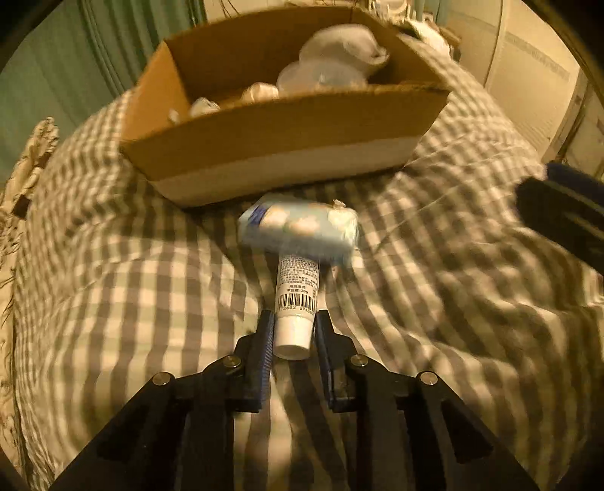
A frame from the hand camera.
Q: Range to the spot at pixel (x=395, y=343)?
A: Approx. 123mm.
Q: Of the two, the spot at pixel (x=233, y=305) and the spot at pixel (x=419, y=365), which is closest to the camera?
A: The spot at pixel (x=419, y=365).
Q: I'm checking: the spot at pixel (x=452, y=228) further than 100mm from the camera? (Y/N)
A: Y.
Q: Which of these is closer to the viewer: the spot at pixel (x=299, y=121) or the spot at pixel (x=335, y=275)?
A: The spot at pixel (x=299, y=121).
